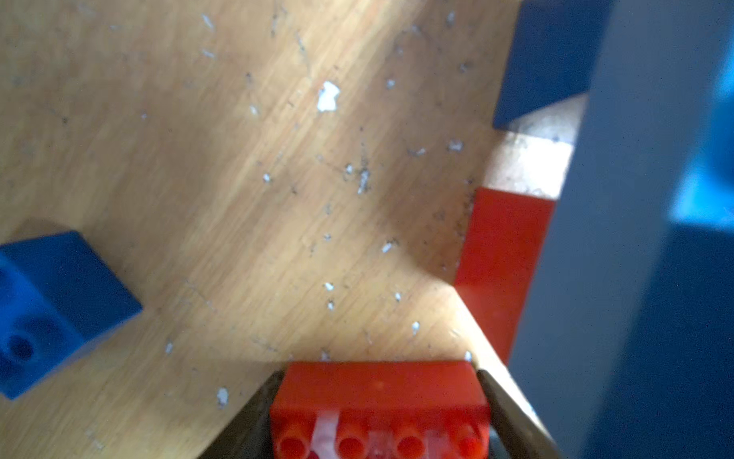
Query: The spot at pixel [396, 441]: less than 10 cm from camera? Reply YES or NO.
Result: YES
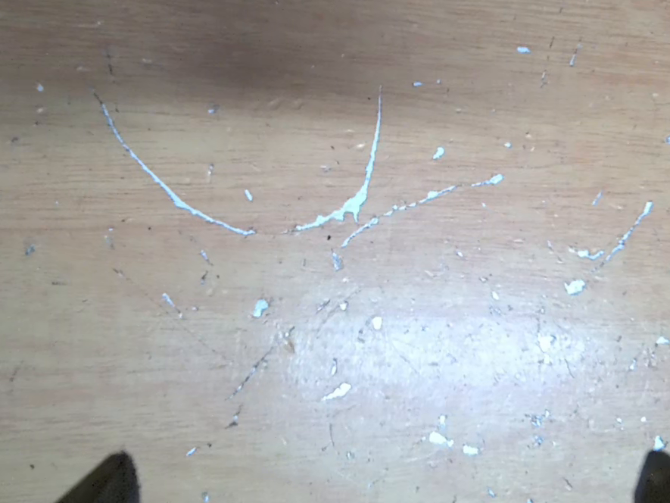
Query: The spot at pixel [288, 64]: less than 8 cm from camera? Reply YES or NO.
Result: NO
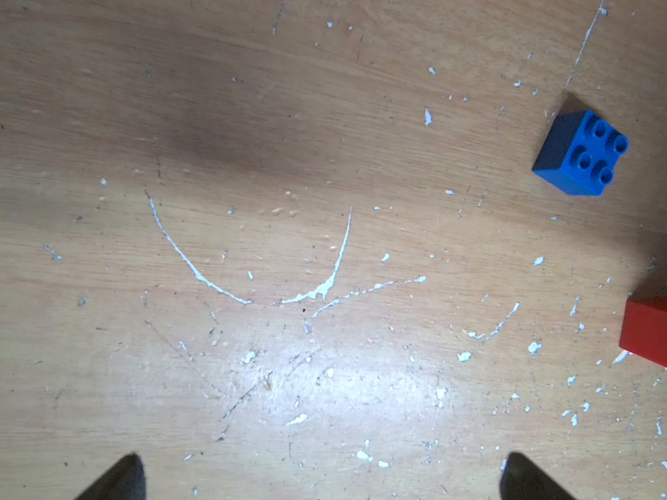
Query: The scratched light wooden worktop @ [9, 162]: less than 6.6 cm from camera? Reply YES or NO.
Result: NO
